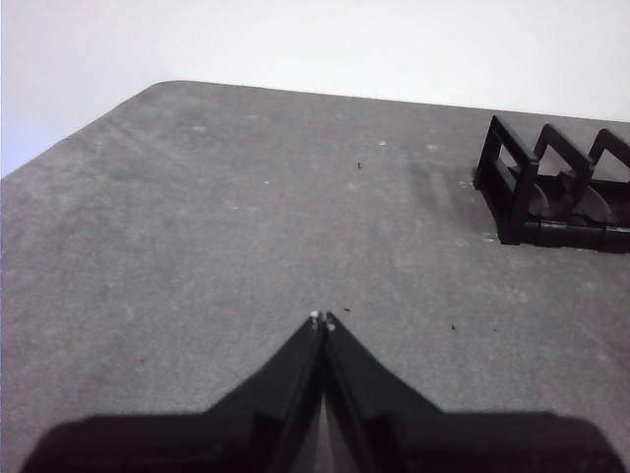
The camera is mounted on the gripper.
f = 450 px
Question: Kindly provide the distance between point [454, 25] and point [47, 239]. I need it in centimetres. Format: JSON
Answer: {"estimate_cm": 60.9}

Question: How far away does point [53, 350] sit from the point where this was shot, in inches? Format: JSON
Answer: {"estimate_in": 10.3}

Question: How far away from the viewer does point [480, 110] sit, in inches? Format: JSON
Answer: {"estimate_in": 28.1}

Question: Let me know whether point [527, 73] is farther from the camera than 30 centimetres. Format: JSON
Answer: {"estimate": true}

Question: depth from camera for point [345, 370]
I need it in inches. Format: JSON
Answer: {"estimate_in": 3.7}

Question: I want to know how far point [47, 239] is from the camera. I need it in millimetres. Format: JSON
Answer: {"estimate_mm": 349}

